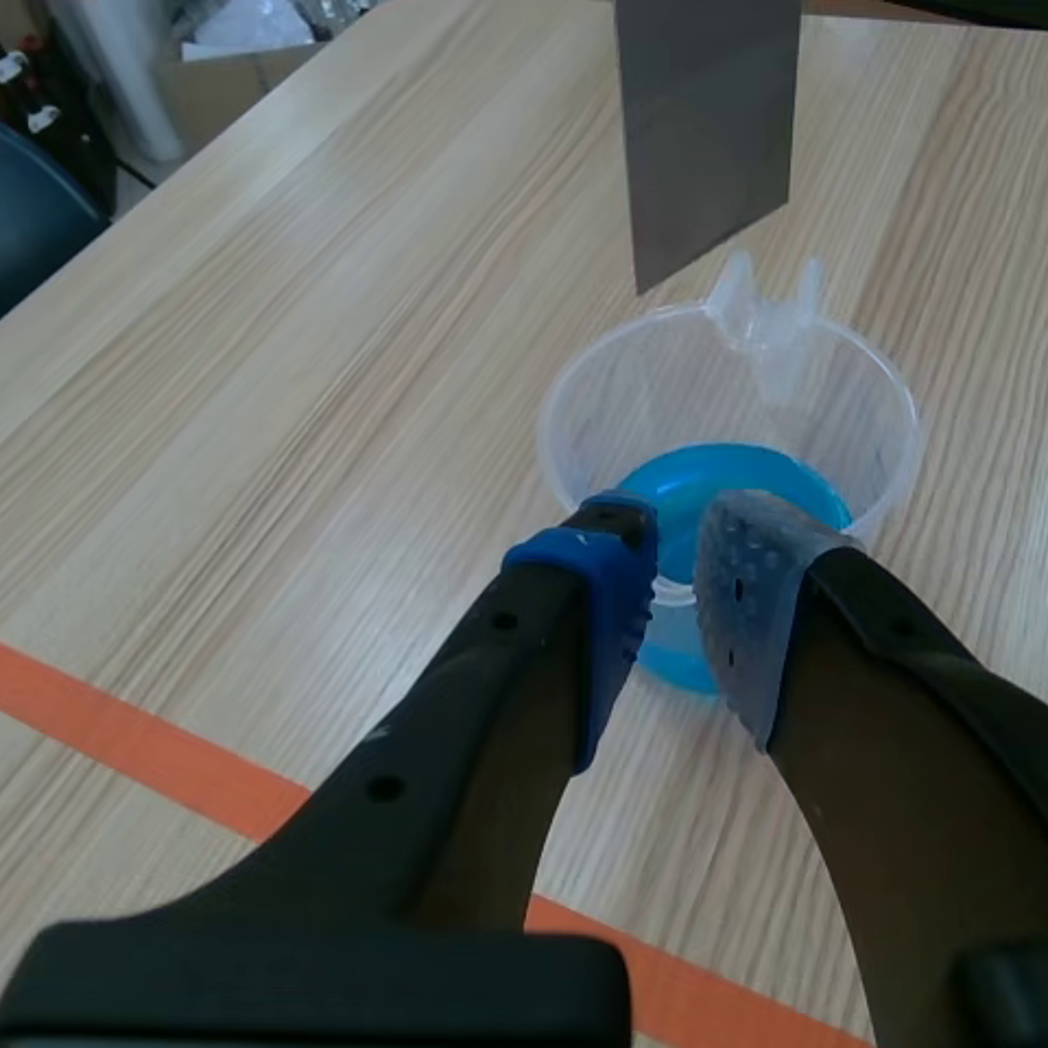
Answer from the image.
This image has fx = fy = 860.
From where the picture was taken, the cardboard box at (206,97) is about 1699 millimetres away.
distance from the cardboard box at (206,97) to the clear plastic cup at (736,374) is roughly 1858 millimetres
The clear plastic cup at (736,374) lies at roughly 255 millimetres from the camera.
